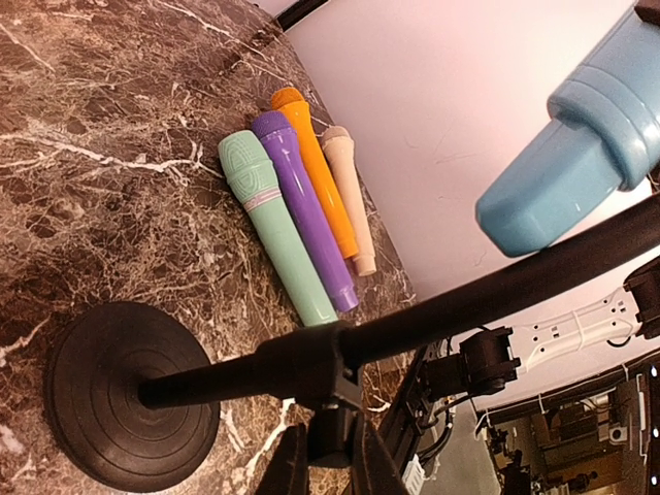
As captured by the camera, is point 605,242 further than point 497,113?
No

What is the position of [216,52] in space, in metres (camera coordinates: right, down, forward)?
(-0.135, -0.251, 0.391)

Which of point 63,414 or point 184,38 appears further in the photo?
point 184,38

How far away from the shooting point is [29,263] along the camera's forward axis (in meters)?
0.149

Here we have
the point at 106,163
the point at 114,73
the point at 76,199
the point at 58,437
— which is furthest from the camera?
the point at 114,73

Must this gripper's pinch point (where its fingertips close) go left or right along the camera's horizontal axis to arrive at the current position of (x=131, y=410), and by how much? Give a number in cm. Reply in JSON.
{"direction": "left", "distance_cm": 10.2}

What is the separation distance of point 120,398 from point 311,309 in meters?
0.193

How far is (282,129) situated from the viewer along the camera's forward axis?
355 mm

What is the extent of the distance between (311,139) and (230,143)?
0.156 metres

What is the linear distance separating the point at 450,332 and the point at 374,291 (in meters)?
0.414

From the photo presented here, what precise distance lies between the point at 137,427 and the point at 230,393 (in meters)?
0.081

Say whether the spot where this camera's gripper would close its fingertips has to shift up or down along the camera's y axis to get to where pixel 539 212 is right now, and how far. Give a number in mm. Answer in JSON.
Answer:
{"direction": "up", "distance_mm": 62}

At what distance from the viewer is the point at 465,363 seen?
45.7cm

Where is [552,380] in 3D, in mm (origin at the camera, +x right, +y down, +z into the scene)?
(500, 284, 619)

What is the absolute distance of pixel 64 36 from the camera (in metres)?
0.203

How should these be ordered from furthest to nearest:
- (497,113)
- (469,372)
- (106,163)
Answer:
(497,113)
(469,372)
(106,163)

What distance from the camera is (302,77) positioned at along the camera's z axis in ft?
1.997

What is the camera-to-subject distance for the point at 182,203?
265 millimetres

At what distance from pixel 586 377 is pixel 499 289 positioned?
779 mm

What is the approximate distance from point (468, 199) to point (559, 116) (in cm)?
61.1

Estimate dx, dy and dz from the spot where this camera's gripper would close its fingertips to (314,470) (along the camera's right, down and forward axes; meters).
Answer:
(-0.009, 0.135, 0.169)

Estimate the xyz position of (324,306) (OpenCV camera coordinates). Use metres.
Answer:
(0.002, 0.053, 0.321)

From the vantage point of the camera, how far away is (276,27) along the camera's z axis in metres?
0.616

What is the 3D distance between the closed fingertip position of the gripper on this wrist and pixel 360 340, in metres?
0.030

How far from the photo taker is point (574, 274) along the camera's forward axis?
0.221ft

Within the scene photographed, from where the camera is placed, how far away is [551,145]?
0.068 metres

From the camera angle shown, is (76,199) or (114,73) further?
(114,73)
